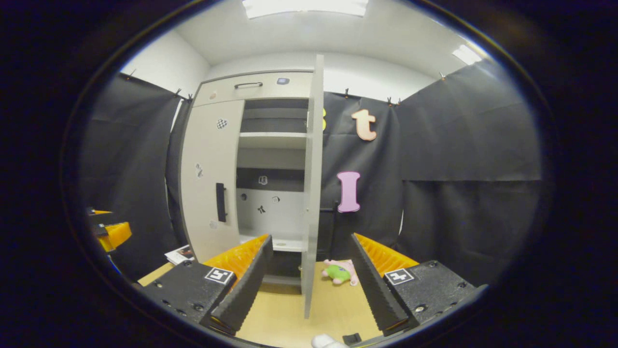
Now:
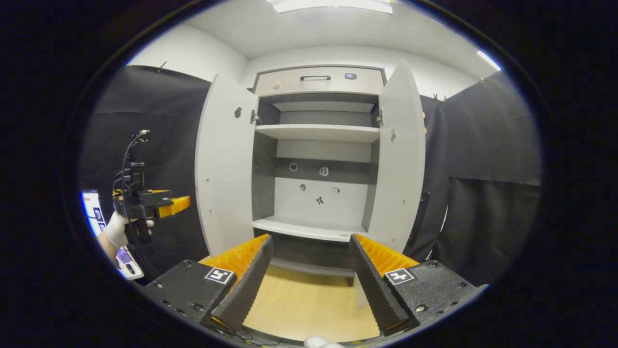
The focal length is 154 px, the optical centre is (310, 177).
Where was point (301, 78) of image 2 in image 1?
[235, 86]
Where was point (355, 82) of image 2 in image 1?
[287, 87]
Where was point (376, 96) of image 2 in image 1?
[307, 100]
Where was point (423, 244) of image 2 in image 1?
hidden
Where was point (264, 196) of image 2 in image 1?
hidden
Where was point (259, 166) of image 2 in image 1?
hidden
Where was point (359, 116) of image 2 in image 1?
[295, 122]
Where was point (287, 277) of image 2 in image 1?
hidden
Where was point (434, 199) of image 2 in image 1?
[388, 203]
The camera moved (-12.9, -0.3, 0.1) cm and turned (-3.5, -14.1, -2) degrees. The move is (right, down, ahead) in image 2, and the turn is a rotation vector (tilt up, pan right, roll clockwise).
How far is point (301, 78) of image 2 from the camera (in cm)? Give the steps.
Same point in image 1: (235, 86)
Lens distortion: too large to triangulate
Depth by eye ≈ 49.5 cm
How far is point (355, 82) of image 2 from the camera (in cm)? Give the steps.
Same point in image 1: (287, 87)
Lens distortion: too large to triangulate
Depth by eye ≈ 46.6 cm
